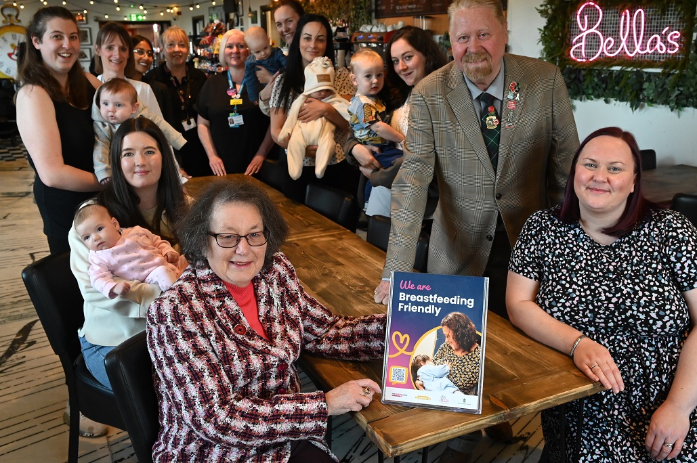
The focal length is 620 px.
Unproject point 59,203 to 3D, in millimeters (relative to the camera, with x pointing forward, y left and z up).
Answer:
(2999, 1385, 135)

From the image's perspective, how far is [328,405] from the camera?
1601mm

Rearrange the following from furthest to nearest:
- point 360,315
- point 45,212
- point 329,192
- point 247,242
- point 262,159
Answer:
point 262,159, point 329,192, point 45,212, point 360,315, point 247,242

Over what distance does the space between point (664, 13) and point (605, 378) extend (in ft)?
13.7

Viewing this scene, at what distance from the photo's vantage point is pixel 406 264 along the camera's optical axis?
223 cm

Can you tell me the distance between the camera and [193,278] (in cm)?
172

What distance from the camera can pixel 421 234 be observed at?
2779 millimetres

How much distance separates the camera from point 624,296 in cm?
185

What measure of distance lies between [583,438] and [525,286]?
50 cm

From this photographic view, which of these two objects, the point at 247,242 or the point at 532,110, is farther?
the point at 532,110

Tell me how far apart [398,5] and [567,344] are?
25.1 ft

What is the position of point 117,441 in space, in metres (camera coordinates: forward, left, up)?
(2.92, 1.08, -0.98)

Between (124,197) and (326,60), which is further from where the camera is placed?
(326,60)

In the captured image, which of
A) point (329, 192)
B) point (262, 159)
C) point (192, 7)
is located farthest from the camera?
point (192, 7)

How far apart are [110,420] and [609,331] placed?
5.79 feet

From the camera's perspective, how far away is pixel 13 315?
4.36m

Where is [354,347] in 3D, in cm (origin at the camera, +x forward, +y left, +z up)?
(187, -2, -35)

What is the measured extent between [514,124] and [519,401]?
1109 millimetres

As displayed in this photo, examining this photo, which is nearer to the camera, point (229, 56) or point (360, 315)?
point (360, 315)

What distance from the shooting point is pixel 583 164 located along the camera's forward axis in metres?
1.93

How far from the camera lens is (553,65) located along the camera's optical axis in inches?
93.2

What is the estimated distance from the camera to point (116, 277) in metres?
2.20

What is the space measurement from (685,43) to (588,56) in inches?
37.3
